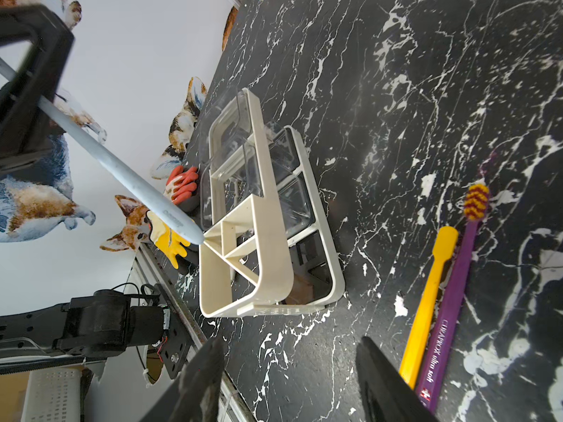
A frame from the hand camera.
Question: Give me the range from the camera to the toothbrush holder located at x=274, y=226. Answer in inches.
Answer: 7.5 inches.

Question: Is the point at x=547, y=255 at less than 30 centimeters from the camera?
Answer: Yes.

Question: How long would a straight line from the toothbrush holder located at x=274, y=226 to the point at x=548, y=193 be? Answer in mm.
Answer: 189 millimeters.

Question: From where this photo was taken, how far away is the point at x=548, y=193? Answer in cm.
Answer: 15.2 centimeters.

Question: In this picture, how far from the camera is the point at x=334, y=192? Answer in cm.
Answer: 27.3 centimeters.

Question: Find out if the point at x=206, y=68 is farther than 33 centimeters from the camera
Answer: Yes.

